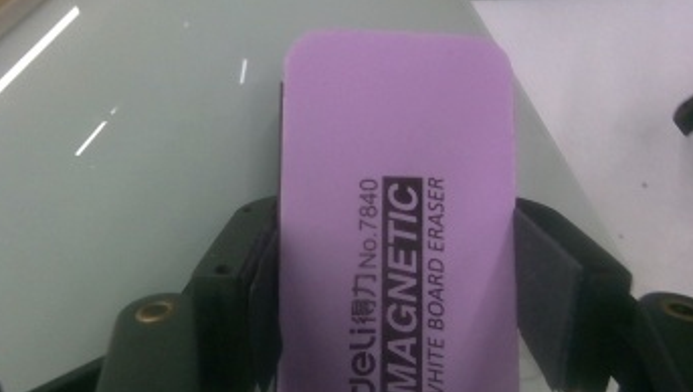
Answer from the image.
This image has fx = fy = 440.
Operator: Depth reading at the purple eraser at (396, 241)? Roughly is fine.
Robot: 80 mm
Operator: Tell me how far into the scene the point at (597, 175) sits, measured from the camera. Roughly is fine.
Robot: 328 mm
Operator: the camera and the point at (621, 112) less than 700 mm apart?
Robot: yes
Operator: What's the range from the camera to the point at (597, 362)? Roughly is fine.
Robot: 70 mm
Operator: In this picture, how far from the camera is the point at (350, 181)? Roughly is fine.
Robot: 81 mm
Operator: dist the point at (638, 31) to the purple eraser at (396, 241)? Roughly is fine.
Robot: 437 mm
